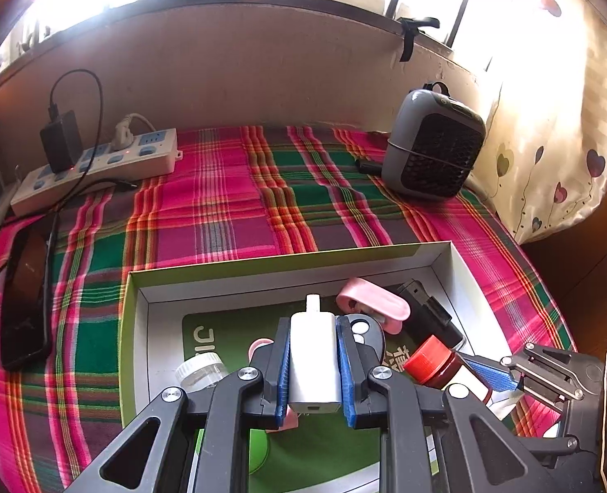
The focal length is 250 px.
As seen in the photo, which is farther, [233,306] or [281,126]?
[281,126]

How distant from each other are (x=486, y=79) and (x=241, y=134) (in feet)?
1.615

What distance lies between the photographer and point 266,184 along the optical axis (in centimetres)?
25.1

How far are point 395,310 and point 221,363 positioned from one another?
0.352 feet

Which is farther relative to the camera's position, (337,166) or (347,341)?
(337,166)

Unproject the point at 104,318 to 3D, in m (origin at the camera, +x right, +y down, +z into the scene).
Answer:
(-0.139, 0.047, 0.129)

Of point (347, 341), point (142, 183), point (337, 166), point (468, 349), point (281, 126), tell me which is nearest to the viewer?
point (347, 341)

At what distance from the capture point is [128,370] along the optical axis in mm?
93

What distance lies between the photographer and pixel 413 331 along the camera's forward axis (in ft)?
0.522

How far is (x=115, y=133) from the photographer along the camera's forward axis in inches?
8.49

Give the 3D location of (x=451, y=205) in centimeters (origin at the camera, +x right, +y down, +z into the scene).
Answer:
(20.7, -6.0, 30.7)

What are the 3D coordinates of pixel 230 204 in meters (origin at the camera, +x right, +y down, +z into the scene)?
(-0.067, -0.039, 0.223)

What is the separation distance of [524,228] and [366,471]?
540 millimetres

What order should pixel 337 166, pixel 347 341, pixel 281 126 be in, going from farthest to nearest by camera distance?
pixel 281 126, pixel 337 166, pixel 347 341

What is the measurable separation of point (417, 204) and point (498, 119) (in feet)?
1.103

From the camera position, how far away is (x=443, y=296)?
192 millimetres

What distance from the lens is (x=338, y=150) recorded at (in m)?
0.339

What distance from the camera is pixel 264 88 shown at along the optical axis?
310 millimetres

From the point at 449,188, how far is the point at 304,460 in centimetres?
31.4

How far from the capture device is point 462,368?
0.110 meters

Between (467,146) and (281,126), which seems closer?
(467,146)

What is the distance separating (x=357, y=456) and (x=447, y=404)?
0.285 feet

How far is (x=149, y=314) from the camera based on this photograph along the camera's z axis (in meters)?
0.140
